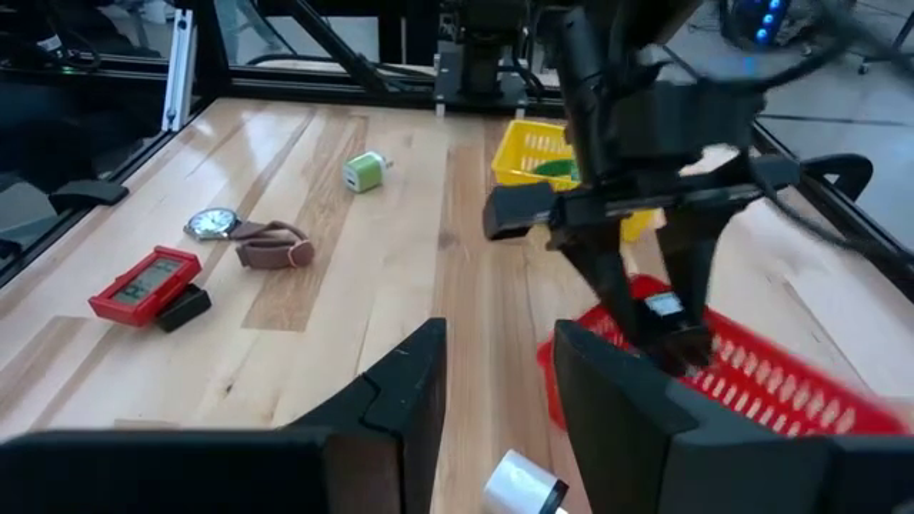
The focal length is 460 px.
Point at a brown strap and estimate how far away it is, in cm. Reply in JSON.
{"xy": [267, 252], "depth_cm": 36.2}
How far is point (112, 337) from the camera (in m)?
0.314
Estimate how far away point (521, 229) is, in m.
0.277
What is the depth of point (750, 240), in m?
0.443
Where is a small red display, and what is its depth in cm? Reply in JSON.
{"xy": [132, 300], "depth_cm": 30.5}
